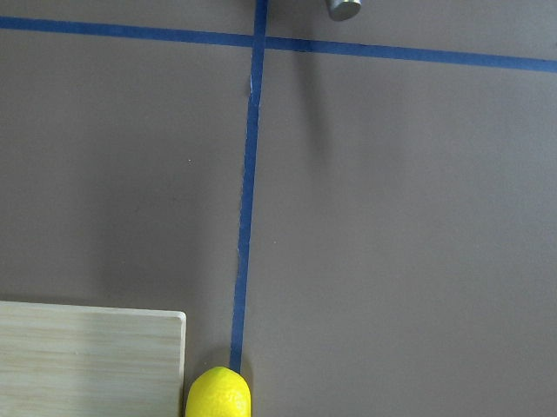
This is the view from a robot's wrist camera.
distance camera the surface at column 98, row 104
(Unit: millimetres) roughly 345mm
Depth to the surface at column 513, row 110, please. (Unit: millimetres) roughly 354mm
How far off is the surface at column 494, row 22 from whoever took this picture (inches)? roughly 13.8in
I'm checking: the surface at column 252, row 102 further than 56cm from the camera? no
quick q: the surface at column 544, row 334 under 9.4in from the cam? no
